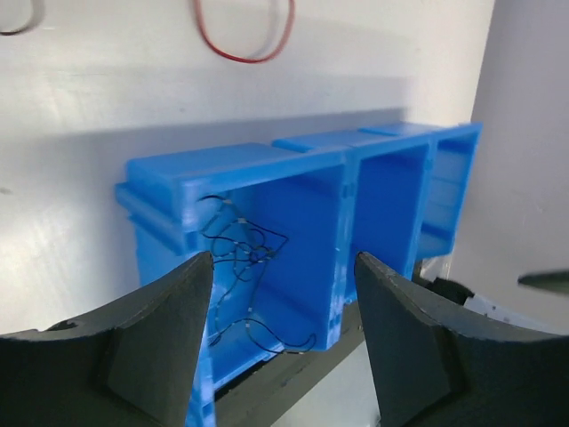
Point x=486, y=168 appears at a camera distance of 81 centimeters.
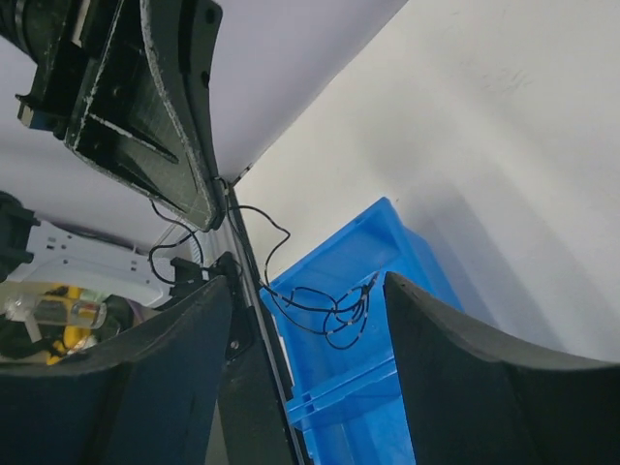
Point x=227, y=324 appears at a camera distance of 14 centimeters.
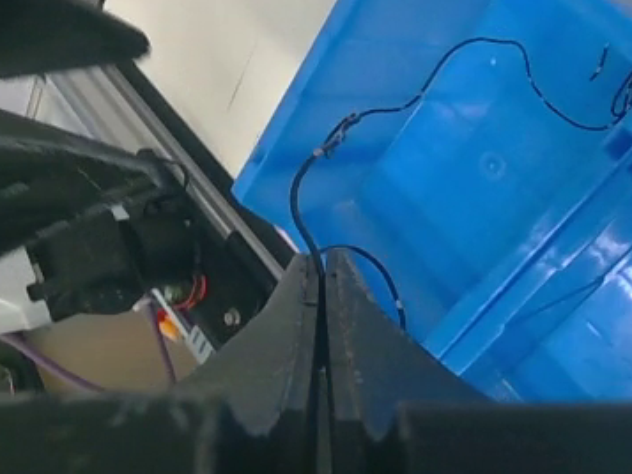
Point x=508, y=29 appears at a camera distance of 38 centimeters.
